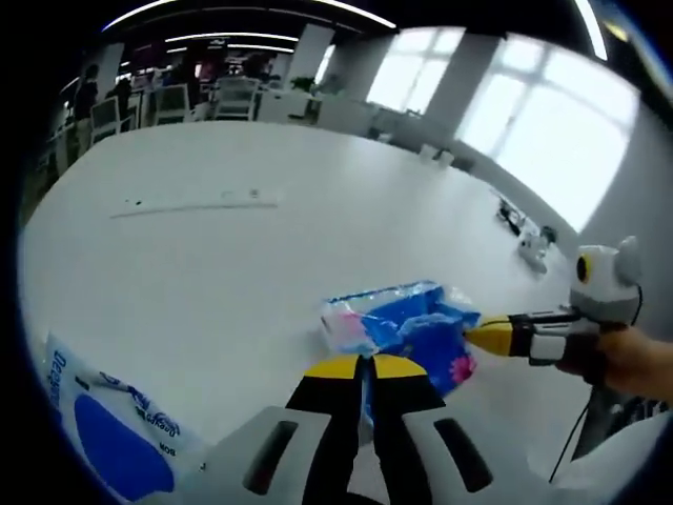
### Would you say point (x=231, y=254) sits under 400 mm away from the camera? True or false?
true

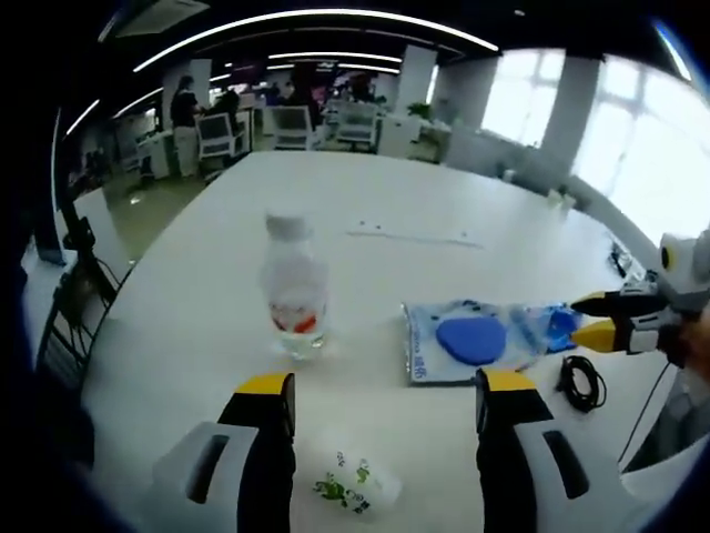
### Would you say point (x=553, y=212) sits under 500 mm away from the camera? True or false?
false

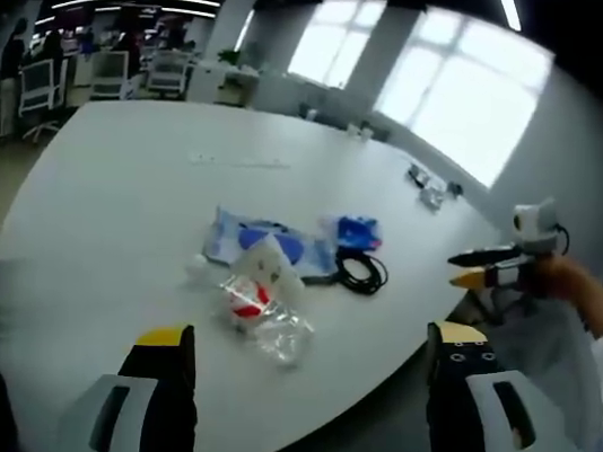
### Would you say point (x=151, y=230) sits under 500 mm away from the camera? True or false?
true

